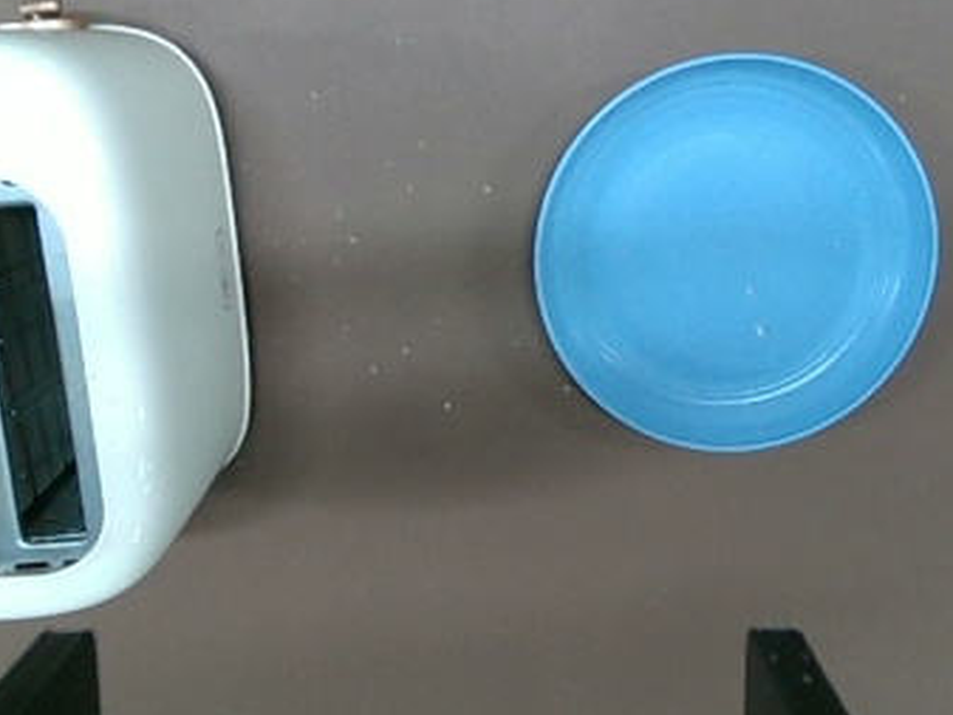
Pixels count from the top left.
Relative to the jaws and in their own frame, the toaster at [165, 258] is 0.121 m left, 0.031 m up and 0.274 m forward.
